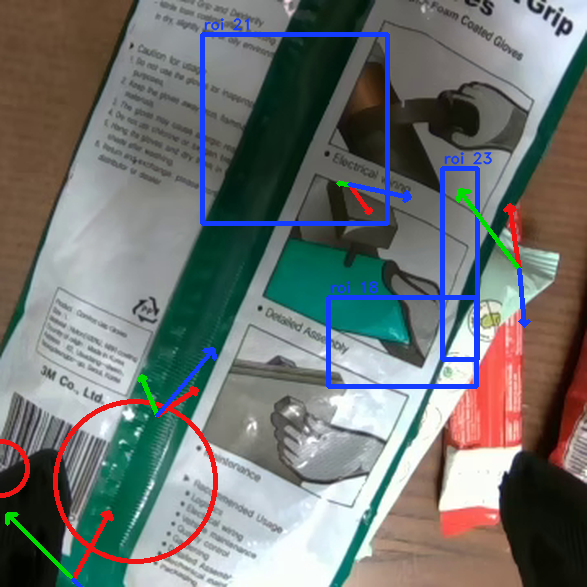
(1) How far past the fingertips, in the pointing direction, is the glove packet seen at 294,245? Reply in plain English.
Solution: Approx. 2.7 in.
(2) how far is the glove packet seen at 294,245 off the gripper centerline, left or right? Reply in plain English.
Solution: 0.2 in right to line up with the glove packet seen at 294,245.
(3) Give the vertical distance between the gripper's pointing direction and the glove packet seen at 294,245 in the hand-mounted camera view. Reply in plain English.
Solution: Estimate: 0.8 in up.
